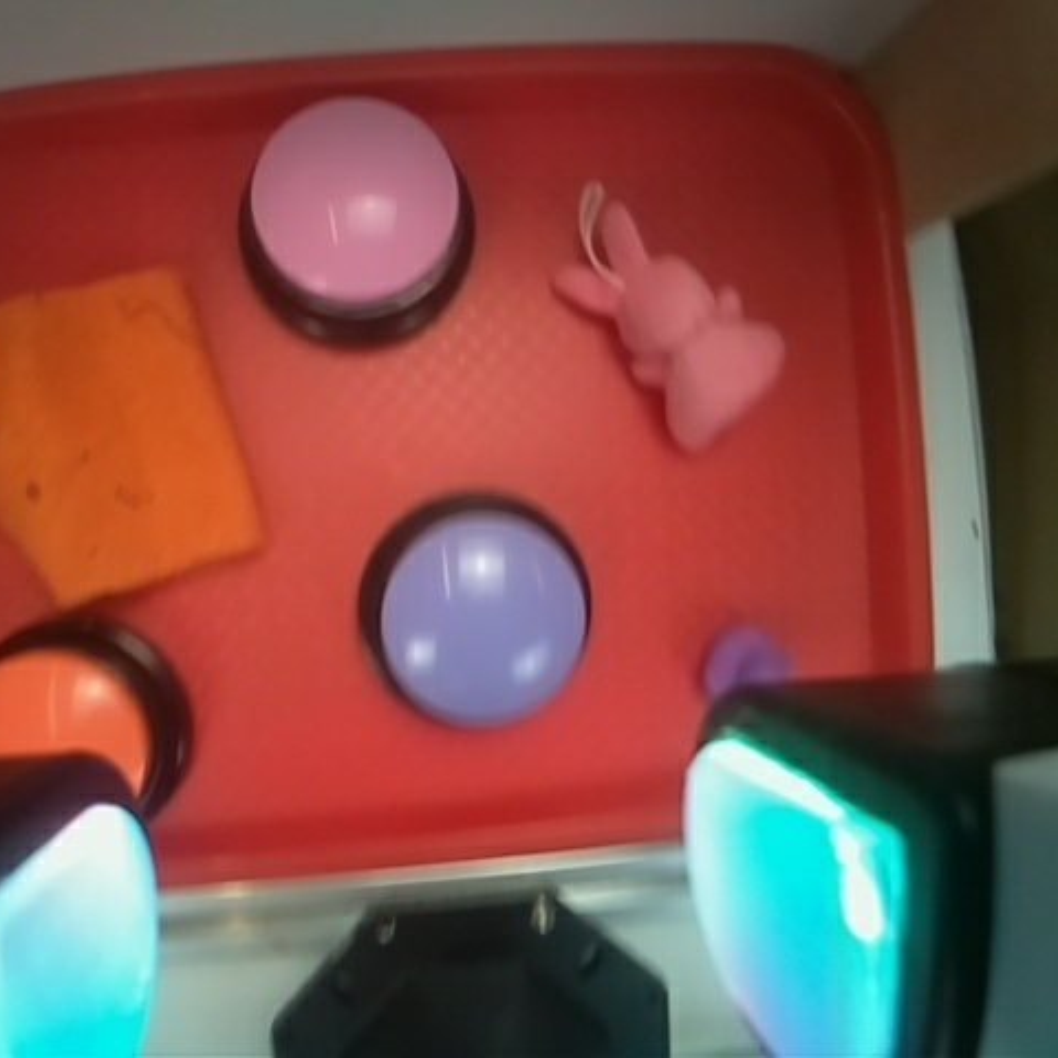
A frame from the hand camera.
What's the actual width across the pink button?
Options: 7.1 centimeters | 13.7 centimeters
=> 7.1 centimeters
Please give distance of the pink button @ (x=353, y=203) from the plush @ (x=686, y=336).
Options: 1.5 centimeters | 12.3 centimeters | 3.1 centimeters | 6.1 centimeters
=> 12.3 centimeters
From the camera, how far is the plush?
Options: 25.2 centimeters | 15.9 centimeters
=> 25.2 centimeters
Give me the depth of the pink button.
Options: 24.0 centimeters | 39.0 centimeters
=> 24.0 centimeters
